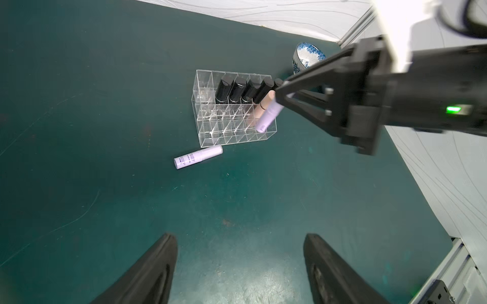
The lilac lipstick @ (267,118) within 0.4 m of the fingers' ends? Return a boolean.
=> true
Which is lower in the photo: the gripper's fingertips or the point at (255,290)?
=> the point at (255,290)
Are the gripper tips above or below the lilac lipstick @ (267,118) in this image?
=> below
